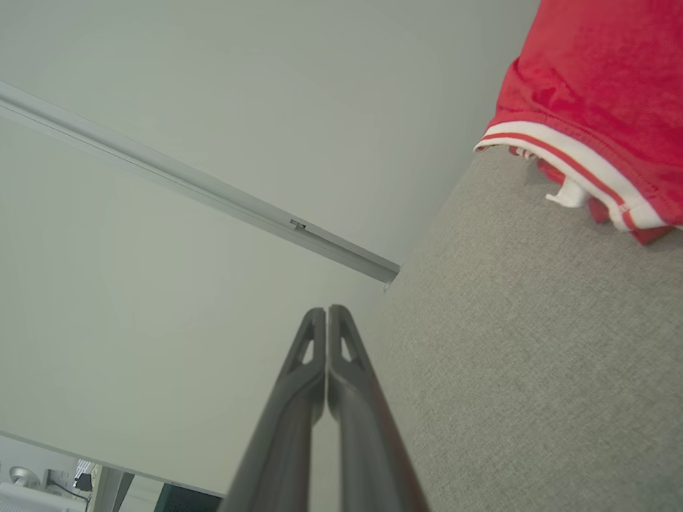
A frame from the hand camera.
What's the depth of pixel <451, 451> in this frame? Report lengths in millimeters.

around 232 mm

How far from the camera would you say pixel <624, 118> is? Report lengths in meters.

around 0.18 m

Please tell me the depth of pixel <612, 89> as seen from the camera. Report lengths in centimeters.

around 18 cm

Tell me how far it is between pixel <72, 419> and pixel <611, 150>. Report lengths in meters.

around 1.33 m

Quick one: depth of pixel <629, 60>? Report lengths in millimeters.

around 177 mm

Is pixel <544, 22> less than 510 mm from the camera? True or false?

true

